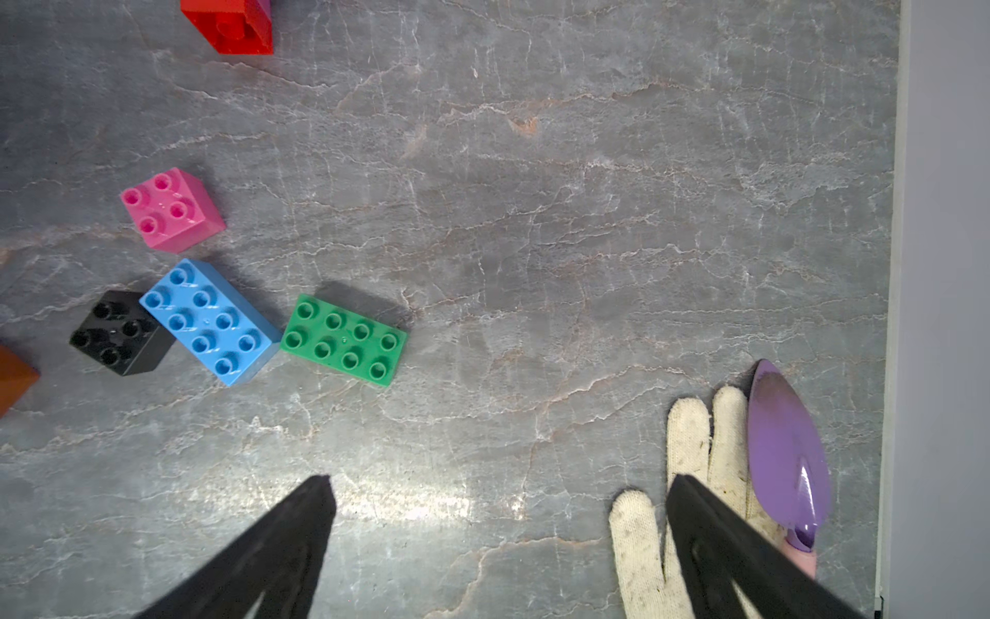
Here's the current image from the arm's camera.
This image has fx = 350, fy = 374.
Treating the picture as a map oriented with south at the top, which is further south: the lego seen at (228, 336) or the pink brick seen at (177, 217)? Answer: the pink brick
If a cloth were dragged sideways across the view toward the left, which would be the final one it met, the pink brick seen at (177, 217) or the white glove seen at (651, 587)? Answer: the pink brick
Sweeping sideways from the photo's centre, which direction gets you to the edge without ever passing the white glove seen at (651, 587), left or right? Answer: left
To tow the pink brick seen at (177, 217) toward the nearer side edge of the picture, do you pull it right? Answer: no
